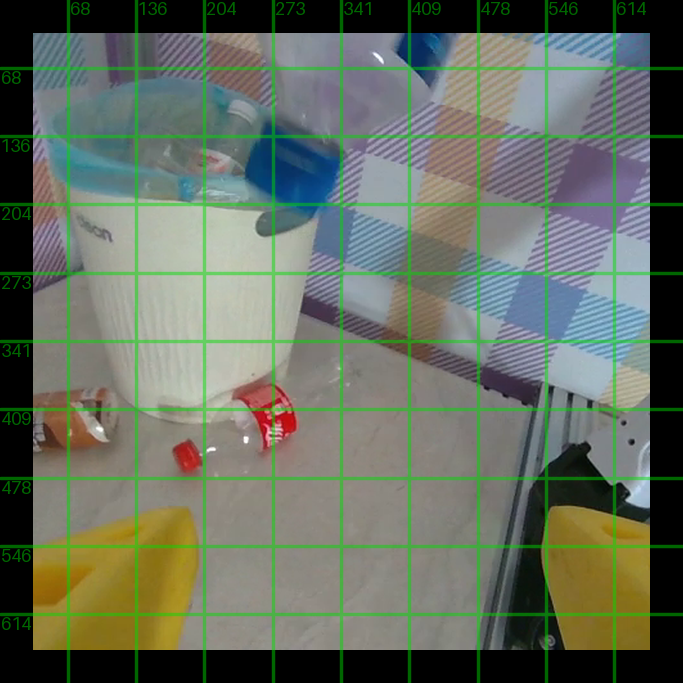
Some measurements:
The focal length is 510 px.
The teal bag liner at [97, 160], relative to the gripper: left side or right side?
left

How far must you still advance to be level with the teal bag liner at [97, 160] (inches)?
13.6 inches

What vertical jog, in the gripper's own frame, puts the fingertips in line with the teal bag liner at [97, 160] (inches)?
up 1.1 inches

